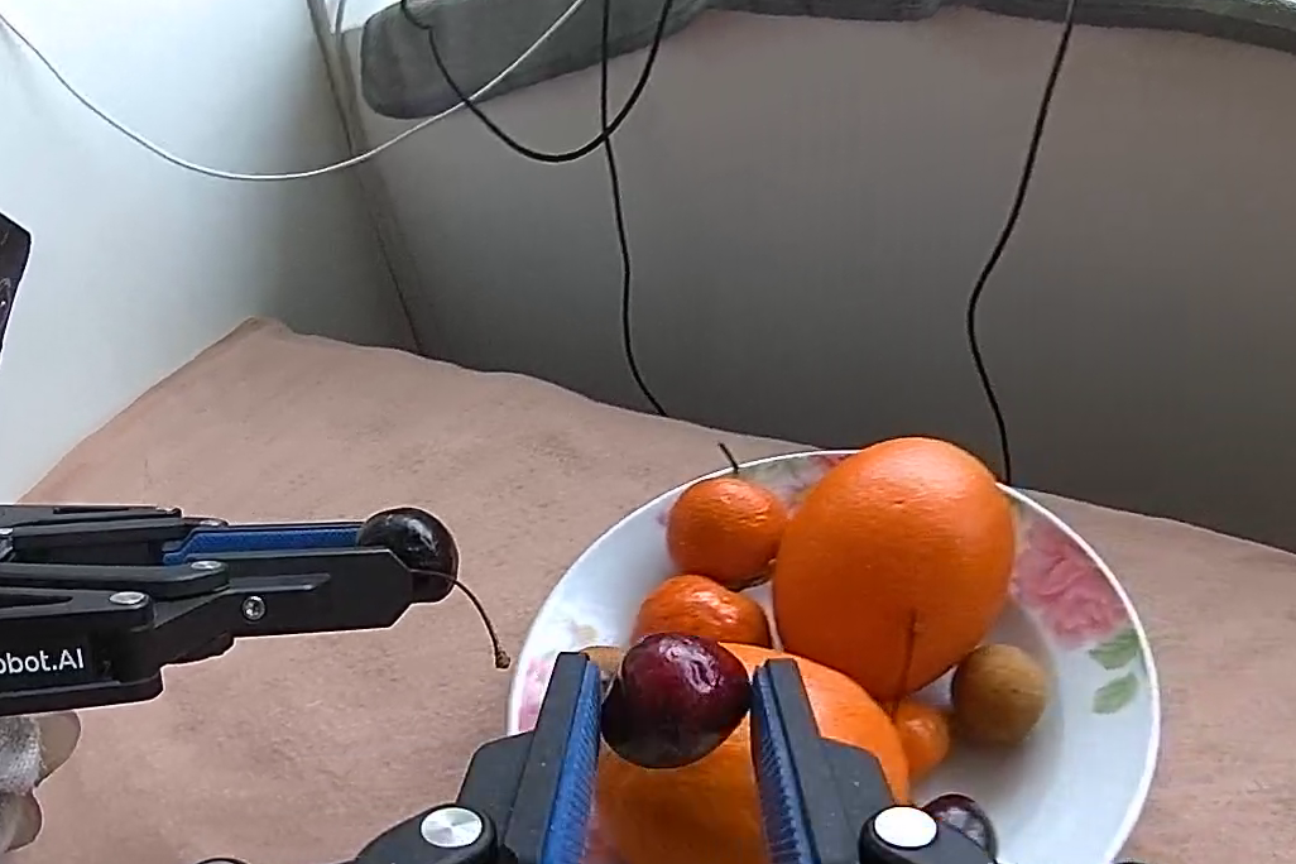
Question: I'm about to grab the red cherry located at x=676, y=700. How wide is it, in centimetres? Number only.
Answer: 2.1

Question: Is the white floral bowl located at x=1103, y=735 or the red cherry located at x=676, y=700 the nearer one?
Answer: red cherry

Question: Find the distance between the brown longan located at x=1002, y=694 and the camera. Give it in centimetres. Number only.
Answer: 18.9

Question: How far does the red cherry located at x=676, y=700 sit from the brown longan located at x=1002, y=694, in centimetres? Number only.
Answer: 11.7

